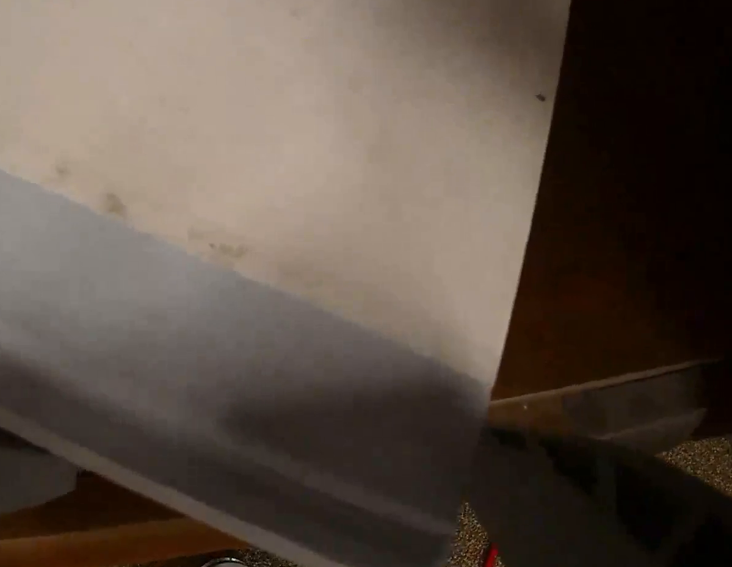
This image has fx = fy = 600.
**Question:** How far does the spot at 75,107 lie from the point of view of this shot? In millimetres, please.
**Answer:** 95

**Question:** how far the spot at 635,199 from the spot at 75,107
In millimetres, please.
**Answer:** 136

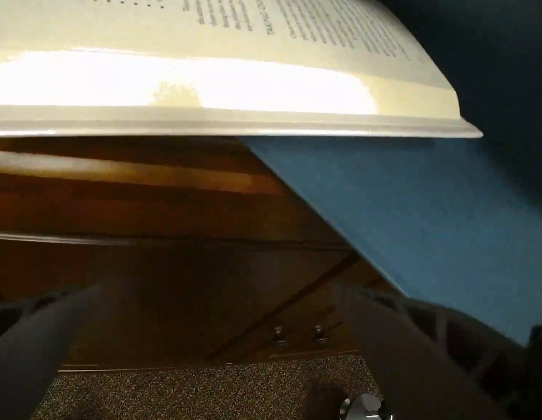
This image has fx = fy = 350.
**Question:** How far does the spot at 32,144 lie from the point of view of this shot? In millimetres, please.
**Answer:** 137

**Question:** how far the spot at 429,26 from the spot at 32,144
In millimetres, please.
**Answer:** 231

